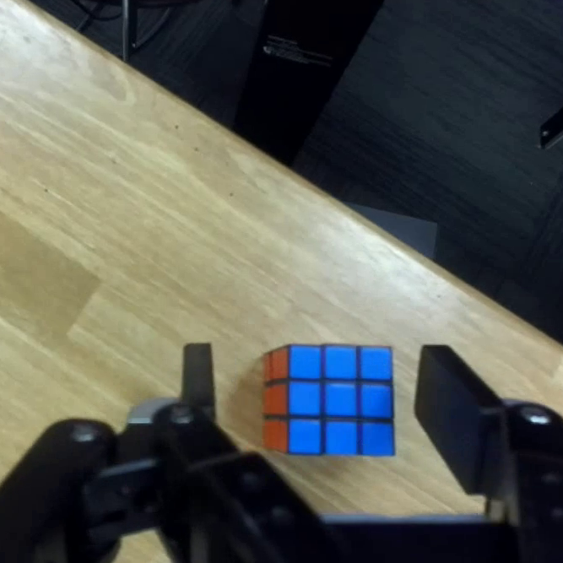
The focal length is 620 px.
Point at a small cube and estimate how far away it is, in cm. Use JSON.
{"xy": [329, 395], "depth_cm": 15.6}
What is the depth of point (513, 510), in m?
0.09
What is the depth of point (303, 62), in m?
0.54
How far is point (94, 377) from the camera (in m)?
0.19
